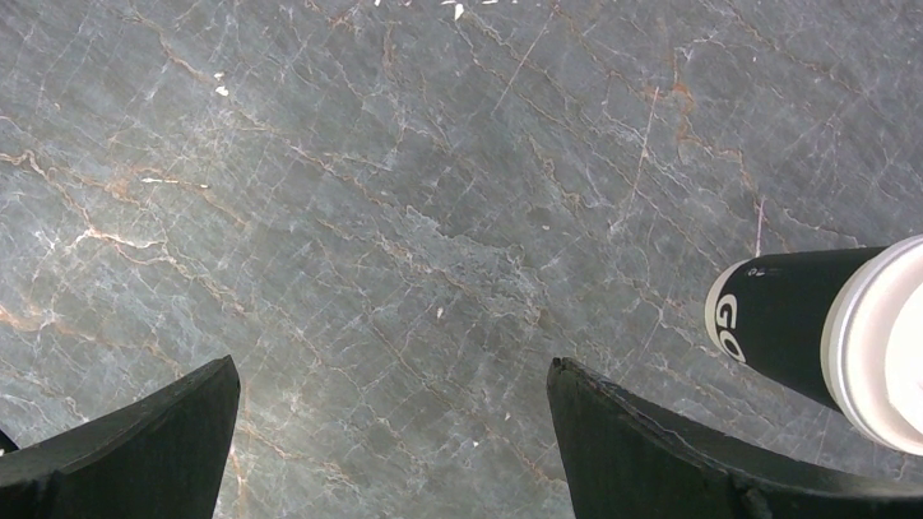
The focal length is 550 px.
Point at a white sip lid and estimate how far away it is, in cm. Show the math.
Pixel: (882, 325)
Edges: (880, 254), (880, 443)
Apparent size = 443 - 254 = 189 px
True size ≈ 7.5 cm
Distance from the camera = focal length × true size / apparent size = 550 × 7.5 / 189 = 21.8 cm
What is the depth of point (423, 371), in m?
0.310
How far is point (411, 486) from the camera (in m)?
0.319
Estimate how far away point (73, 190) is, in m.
0.282
